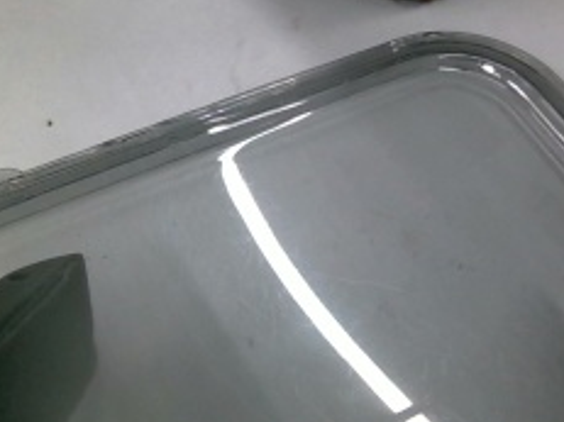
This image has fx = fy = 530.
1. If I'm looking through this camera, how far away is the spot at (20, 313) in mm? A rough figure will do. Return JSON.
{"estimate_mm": 68}
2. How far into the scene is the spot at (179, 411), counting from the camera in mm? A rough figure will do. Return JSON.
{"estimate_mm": 97}
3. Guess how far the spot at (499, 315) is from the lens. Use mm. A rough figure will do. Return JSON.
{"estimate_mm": 103}
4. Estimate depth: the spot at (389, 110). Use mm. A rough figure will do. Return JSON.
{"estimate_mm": 131}
